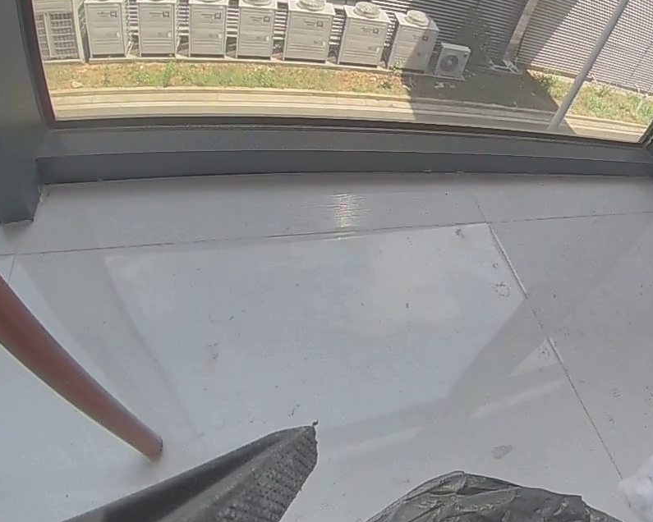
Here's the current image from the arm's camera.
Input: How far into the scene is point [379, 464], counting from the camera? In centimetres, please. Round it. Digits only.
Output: 52
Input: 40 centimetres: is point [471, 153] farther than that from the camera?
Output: Yes.
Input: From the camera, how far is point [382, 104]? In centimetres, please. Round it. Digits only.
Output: 81
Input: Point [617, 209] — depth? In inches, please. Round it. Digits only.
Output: 33
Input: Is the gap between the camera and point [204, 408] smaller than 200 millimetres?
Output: No.
